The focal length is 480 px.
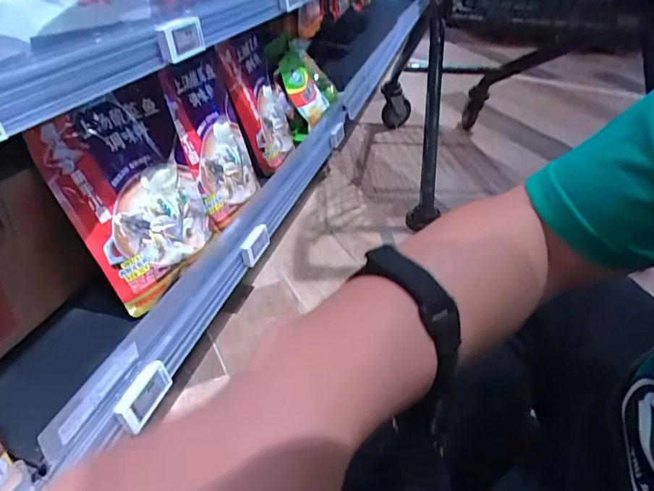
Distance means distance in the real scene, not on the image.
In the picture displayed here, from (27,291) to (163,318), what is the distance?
0.468ft

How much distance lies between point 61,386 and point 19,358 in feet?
0.186

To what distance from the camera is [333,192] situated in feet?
3.454

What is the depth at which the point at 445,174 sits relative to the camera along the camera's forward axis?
109.9 cm

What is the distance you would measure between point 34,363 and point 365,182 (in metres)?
0.769

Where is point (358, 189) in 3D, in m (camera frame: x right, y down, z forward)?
(0.071, -0.127, 1.086)

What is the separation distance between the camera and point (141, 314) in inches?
22.03

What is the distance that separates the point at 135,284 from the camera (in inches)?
21.88

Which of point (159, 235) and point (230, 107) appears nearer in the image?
point (159, 235)

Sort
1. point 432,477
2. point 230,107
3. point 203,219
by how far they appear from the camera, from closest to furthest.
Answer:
point 432,477, point 203,219, point 230,107

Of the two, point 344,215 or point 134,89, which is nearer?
point 134,89

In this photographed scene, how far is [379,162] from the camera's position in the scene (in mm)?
1178

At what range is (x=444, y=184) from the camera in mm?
1073

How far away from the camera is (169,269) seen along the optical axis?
583 mm

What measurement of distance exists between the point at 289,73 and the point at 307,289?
42.4cm

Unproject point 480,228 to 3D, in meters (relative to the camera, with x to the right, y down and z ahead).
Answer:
(0.094, -0.010, 0.294)

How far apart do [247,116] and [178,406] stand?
1.478 feet

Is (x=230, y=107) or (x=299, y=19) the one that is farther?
(x=299, y=19)

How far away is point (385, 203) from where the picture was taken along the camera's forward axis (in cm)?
105.0

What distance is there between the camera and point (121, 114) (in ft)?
1.874

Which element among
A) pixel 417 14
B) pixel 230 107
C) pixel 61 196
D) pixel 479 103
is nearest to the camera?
pixel 61 196

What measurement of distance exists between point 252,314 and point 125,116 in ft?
1.142

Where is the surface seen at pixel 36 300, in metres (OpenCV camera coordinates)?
(-0.317, 0.060, 0.523)
